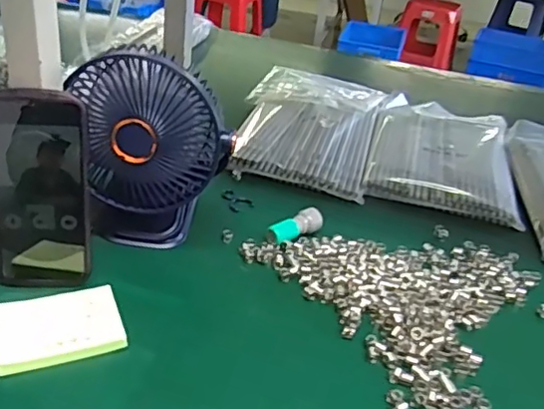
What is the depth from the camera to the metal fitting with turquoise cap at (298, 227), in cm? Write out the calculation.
Edges: (269, 240), (321, 214)
True size parallel to the image plane ≈ 6.0 cm
Apparent size = √((321 − 269)² + (240 − 214)²) = 58 px
Focal length ≈ 590 px
Depth = focal length × true size / apparent size = 590 × 6.0 / 58 = 61.0 cm
